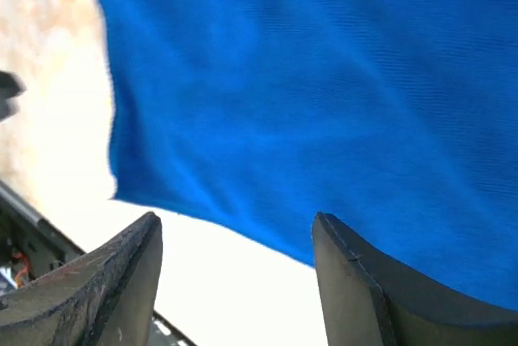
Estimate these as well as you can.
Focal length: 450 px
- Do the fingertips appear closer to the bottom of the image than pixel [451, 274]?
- No.
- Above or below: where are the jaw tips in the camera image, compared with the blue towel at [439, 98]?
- Below.
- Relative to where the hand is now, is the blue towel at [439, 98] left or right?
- Right.
